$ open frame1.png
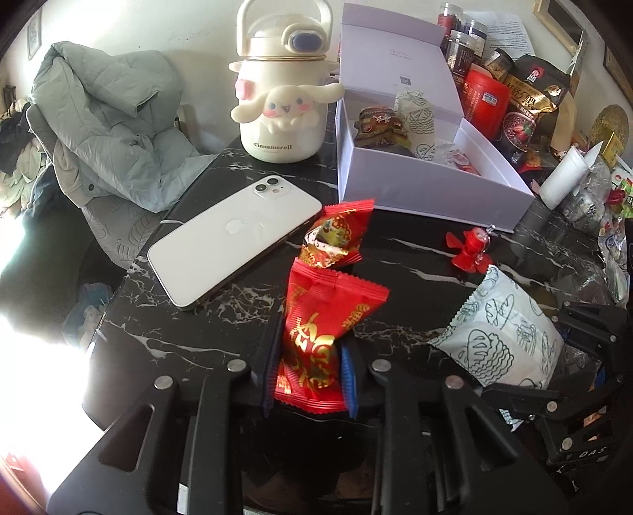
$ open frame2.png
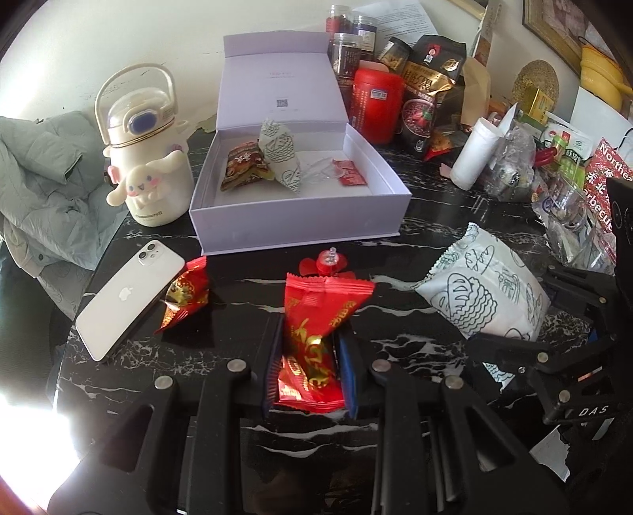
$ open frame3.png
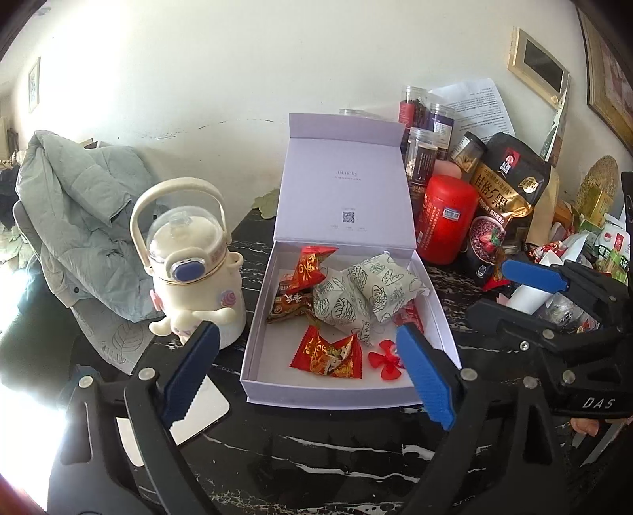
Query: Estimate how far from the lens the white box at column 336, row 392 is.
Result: 19.4 centimetres
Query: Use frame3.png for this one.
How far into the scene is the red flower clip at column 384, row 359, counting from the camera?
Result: 26.6 centimetres
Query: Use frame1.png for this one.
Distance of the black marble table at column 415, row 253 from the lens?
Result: 19.3 centimetres
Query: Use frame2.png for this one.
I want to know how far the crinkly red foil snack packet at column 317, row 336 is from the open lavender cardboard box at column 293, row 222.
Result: 15.1 centimetres
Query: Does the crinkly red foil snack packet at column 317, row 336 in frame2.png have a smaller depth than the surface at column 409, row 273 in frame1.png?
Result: yes
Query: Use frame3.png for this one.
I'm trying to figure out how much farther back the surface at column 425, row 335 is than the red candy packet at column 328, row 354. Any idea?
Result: 4.4 centimetres
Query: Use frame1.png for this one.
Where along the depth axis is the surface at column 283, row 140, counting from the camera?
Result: 22.1 centimetres
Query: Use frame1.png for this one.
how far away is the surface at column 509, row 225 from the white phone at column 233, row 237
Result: 30.1 centimetres
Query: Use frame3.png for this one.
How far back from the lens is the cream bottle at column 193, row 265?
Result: 18.5 centimetres
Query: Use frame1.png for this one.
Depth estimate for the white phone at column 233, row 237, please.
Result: 18.2 centimetres
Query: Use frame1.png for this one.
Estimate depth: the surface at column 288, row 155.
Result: 24.0 centimetres
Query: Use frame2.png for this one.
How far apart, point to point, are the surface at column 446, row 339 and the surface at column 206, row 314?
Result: 22.1 centimetres
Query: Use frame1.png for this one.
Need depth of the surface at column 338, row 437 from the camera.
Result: 10.9 centimetres
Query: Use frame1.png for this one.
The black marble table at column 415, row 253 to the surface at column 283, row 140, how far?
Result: 16.3 centimetres
